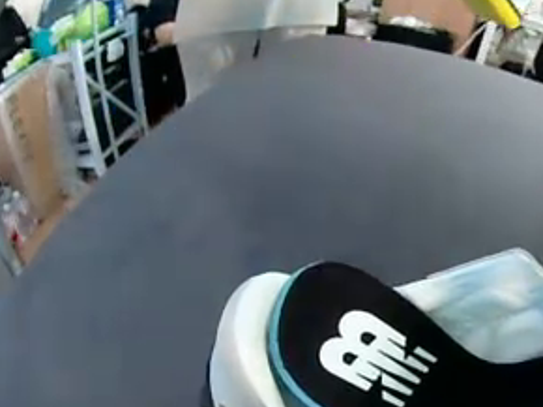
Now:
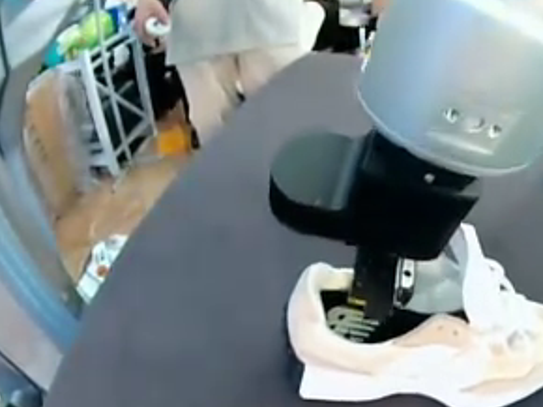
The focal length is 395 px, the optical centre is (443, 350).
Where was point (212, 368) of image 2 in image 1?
out of view
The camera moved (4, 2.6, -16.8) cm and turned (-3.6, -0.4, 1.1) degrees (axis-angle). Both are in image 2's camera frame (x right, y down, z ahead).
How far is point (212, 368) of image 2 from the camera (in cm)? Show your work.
In image 1: out of view, so can't triangulate
Depth ≈ 34.8 cm
